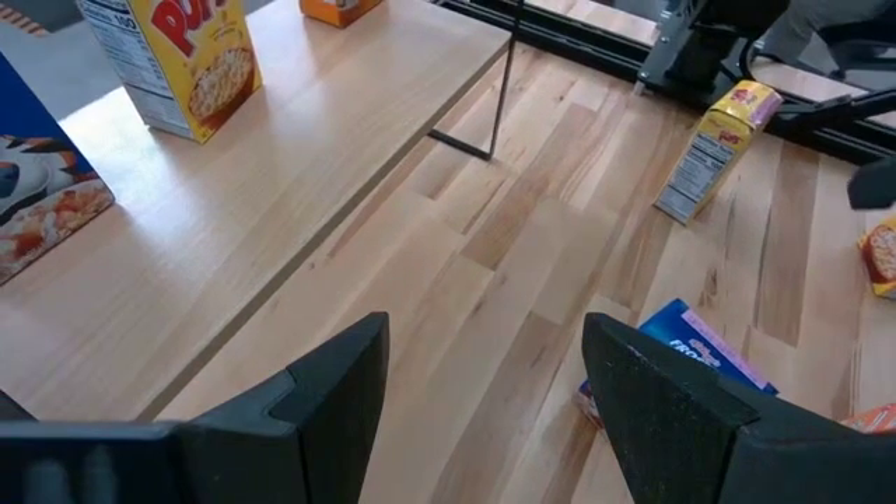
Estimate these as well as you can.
1. In this picture, the blue cereal box @ column 53, row 191 is left of the gripper or right? Use a full sentence.
Relative to the end effector, the blue cereal box @ column 53, row 191 falls on the left.
2. My fingers need to get to the yellow cereal box @ column 175, row 42. Left or right, up or down, forward or back, by how much each? [centimeters] Roughly is fine. Use a full sentence.
Relative to the jaws and in their own frame, the yellow cereal box @ column 175, row 42 is 16 cm left, 8 cm up and 17 cm forward.
3. Give the along-axis distance from the fingertip plane to the blue cereal box @ column 53, row 191. [centimeters] Roughly is fine. Use a full sentence.
The forward offset of the blue cereal box @ column 53, row 191 from the gripper's fingertips along the gripper's axis is 12 cm.
4. How far vertically does the blue cereal box @ column 53, row 191 sit from the gripper's forward line, in the gripper's own frame? [centimeters] Roughly is fine. Use a full sentence.
Looking through the wrist camera, the vertical separation between the gripper's forward line and the blue cereal box @ column 53, row 191 is 1 cm up.
